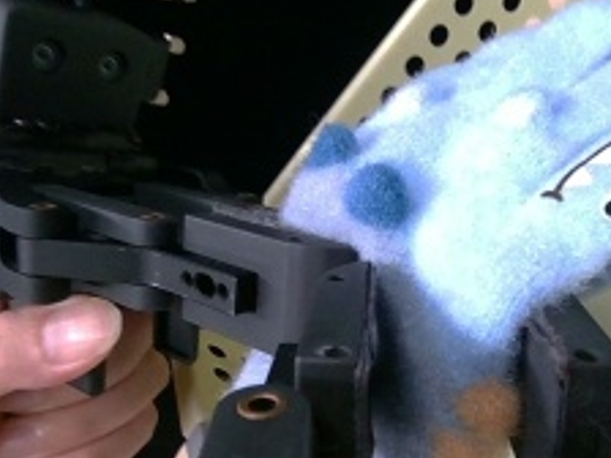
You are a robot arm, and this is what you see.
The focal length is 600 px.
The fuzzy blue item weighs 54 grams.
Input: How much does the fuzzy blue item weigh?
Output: The fuzzy blue item weighs 54 grams.
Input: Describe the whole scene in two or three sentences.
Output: A fuzzy light blue item with blue and brown spots and part of a cartoon face is between the black jaws of a gripper. Fingers of a person's hand are visible at the lower left, next to the black mechanism. Behind is a pale panel with rows of holes and a very dark area.
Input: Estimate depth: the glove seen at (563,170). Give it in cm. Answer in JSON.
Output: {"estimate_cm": 8.5}
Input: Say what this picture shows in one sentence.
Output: A soft, light blue item with darker spots, which looks like a glove, sits between the black jaws of a gripper.
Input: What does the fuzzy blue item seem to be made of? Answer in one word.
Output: Fabric
